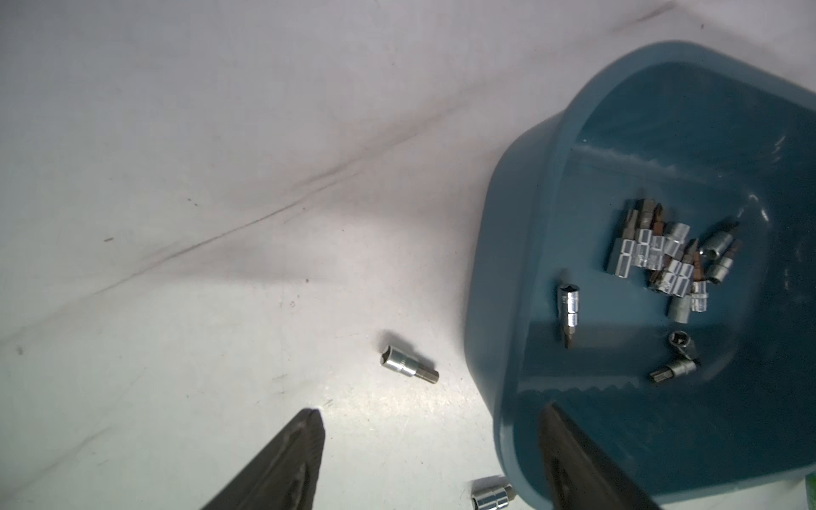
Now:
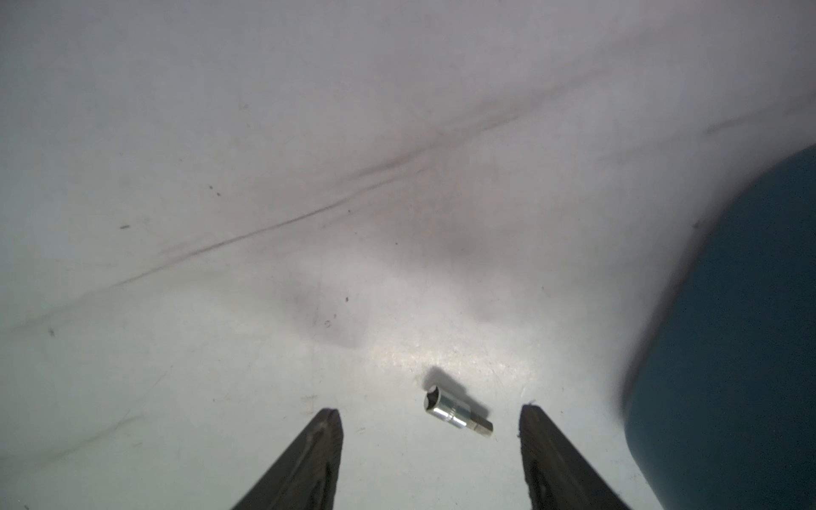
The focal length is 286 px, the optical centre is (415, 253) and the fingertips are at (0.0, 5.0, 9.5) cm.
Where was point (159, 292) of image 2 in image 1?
[137, 295]
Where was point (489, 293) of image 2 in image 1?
[418, 262]
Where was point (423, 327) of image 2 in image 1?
[372, 296]
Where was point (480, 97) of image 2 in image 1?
[390, 122]
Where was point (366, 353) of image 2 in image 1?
[327, 326]
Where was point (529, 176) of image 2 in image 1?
[431, 173]
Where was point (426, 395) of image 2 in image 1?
[381, 355]
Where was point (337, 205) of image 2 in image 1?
[294, 205]
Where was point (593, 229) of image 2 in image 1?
[480, 206]
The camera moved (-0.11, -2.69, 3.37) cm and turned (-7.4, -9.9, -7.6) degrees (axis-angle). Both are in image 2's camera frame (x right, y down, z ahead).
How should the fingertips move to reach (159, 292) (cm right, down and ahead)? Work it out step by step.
Same point in image 1: (137, 295)
Lens distortion: small
Corrected for the turn = (137, 295) rotated by (7.4, 9.9, 7.6) degrees = (220, 226)
Parallax in y = 226 - 292 = -66 px
Pixels from centre = 226 - 253 = -27 px
Depth = (focal length * move down - pixels from centre * move ahead) / parallax = (286 * (-2.69) - (-27) * 3.37) / (-66) = (-769.34 - (-90.99)) / (-66) = -678.35 / (-66) = 10.3 cm
Right of the camera = (x - centre x) * depth / focal length = (159 - 415) * 10.3 / 286 = -9.2 cm
Down from the camera = (y - centre y) * depth / focal length = (292 - 253) * 10.3 / 286 = 1.4 cm
From the fingertips = (right, down, depth) - fingertips = (-9.2, 1.4, 10.3) - (0.0, 5.0, 9.5) = (-9.2, -3.6, 0.8) cm
If I closed now, would that point be between the fingertips? no
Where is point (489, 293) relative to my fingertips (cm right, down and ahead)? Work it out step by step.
Same point in image 1: (418, 262)
Lens distortion: small
Corrected for the turn = (418, 262) rotated by (7.4, 9.9, 7.6) degrees = (469, 228)
Parallax in y = 228 - 293 = -65 px
Pixels from centre = 228 - 253 = -25 px
Depth = (focal length * move down - pixels from centre * move ahead) / parallax = (286 * (-2.69) - (-25) * 3.37) / (-65) = (-769.34 - (-84.25)) / (-65) = -685.09 / (-65) = 10.5 cm
Right of the camera = (x - centre x) * depth / focal length = (489 - 415) * 10.5 / 286 = 2.7 cm
Down from the camera = (y - centre y) * depth / focal length = (293 - 253) * 10.5 / 286 = 1.5 cm
From the fingertips = (right, down, depth) - fingertips = (2.7, 1.5, 10.5) - (0.0, 5.0, 9.5) = (2.7, -3.5, 1.0) cm
If I closed now, would that point be between the fingertips? no
